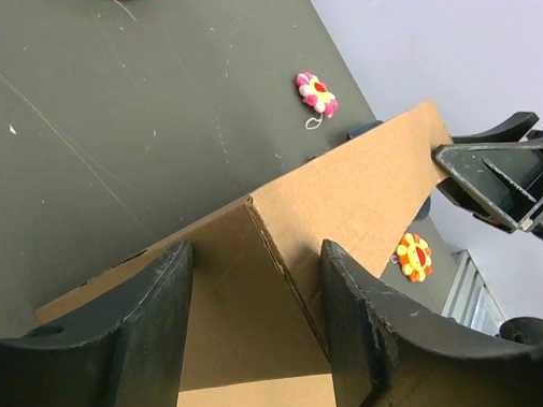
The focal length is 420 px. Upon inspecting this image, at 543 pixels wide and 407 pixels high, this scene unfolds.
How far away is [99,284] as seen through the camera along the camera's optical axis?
193 mm

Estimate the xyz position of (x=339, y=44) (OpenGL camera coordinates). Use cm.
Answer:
(12.5, 29.5, -77.8)

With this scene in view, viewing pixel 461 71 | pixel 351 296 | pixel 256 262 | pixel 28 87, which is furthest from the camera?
pixel 461 71

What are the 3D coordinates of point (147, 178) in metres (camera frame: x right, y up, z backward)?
(-0.098, 0.020, -0.330)

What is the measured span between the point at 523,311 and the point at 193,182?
2.333 ft

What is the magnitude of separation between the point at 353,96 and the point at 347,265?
62.0 cm

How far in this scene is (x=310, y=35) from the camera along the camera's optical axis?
665mm

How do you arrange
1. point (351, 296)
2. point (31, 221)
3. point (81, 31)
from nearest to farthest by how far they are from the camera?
point (351, 296) < point (31, 221) < point (81, 31)

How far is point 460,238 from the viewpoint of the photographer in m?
0.797

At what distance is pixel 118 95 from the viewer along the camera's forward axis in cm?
33.9

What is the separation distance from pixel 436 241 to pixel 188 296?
2.154ft

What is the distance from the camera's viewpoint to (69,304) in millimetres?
216

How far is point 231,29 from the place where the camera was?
1.653 ft

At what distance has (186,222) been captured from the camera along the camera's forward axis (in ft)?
1.124

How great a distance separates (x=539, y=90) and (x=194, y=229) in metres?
0.687

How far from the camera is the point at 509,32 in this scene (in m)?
0.644

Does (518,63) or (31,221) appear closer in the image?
(31,221)

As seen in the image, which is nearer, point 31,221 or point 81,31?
point 31,221

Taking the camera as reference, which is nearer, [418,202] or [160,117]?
[418,202]

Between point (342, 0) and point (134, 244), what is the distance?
0.640 metres

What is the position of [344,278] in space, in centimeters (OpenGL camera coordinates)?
(1.9, -1.9, -10.8)

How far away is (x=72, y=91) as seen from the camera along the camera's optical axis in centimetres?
30.8

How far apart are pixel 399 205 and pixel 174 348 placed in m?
0.157
